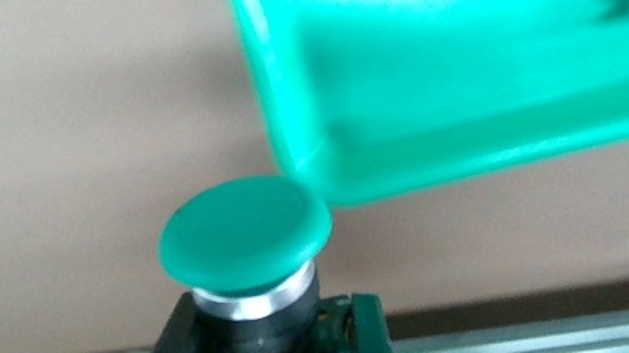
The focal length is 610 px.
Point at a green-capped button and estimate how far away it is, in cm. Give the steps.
Position in the image: (245, 234)
Edges: (168, 273), (319, 198)
Size in pixels = sqrt((319 - 168)**2 + (273 - 198)**2) = 169 px
Actual size ~ 3.8 cm
Distance from the camera = focal length * actual size / size in pixels = 610 * 3.8 / 169 = 13.7 cm
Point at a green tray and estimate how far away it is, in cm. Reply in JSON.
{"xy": [437, 37], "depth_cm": 28.7}
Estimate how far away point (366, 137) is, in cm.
29.8
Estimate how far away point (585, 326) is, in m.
0.258
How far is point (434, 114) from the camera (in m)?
0.294
